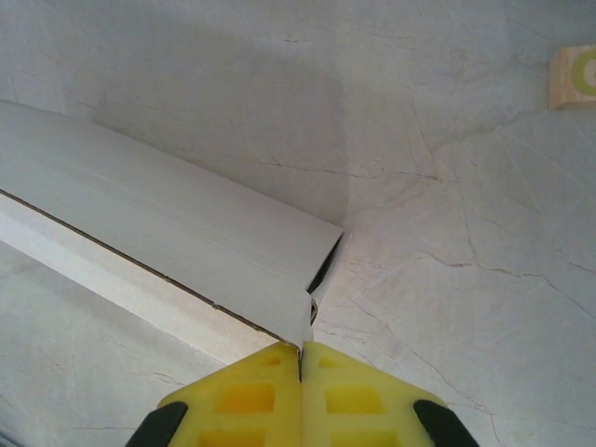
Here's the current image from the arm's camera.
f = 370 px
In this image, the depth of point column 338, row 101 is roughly 229 mm.
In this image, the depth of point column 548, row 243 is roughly 209 mm.
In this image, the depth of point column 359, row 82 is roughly 227 mm.
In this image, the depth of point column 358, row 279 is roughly 226 mm.
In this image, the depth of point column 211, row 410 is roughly 63 mm.
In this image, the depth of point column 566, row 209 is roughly 207 mm.
